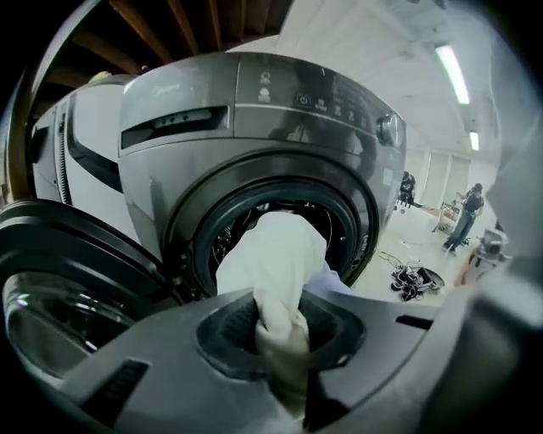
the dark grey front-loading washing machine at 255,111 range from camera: 5.2 in
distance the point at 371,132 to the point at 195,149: 11.2 in
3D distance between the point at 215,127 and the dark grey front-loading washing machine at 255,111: 2.2 in
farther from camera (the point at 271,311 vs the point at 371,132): The point at 371,132
